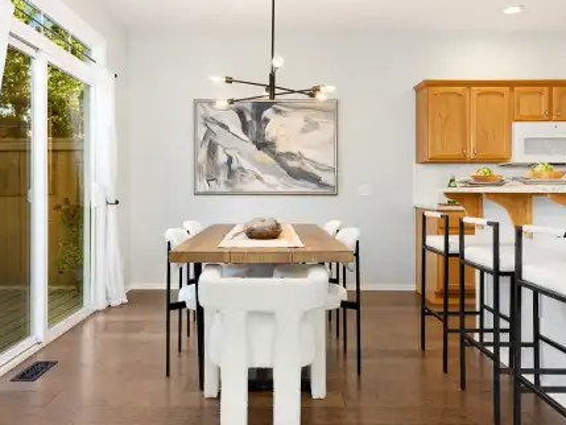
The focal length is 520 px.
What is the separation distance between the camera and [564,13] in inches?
197

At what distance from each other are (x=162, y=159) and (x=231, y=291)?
3737 millimetres

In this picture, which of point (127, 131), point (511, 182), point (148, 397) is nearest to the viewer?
point (148, 397)

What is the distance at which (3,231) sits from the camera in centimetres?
316

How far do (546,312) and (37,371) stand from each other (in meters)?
2.90

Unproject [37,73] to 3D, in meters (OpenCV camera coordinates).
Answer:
(-1.70, -0.96, 3.51)

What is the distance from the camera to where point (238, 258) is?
7.97 feet

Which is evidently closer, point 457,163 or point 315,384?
point 315,384

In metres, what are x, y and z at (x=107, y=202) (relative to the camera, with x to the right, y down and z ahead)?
(-1.58, -0.09, 4.66)

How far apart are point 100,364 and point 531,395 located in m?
2.49

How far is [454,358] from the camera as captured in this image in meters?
3.46

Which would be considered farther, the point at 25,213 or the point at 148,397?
the point at 25,213

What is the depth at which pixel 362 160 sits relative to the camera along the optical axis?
560 centimetres

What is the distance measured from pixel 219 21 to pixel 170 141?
53.2 inches

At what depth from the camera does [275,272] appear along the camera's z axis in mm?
2860

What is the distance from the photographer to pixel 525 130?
17.3 ft

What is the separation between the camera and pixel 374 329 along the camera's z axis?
413 cm

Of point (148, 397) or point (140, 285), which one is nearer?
point (148, 397)

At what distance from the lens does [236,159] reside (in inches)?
218

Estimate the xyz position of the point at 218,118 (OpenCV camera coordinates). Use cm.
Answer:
(-69, -101, 551)

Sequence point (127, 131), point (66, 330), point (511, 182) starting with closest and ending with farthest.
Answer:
point (511, 182), point (66, 330), point (127, 131)

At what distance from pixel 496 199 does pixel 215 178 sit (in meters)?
3.12

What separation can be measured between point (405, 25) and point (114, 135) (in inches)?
124
